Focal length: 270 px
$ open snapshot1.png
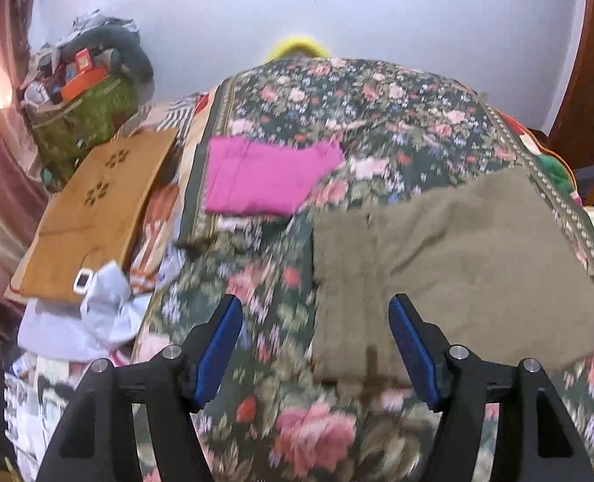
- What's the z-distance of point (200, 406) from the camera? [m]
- 0.065 m
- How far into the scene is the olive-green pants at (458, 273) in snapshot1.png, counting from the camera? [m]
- 0.194 m
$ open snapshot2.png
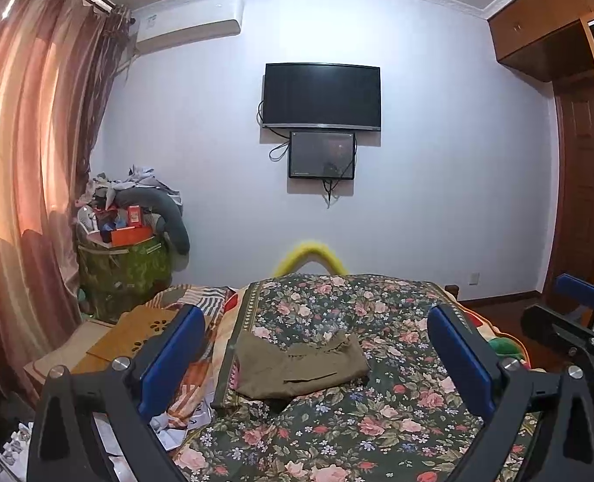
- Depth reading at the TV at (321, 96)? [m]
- 1.454 m
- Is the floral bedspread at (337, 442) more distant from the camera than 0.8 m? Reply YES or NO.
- NO
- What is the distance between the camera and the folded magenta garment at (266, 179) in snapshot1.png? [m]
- 0.434 m
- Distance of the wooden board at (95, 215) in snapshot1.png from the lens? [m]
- 0.443 m
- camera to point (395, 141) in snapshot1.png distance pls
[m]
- 0.372 m
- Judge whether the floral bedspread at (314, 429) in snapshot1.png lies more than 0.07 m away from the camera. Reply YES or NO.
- YES
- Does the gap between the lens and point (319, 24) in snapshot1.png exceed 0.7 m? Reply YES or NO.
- YES
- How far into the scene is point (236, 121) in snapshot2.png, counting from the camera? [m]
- 1.578 m
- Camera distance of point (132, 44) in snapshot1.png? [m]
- 0.925 m
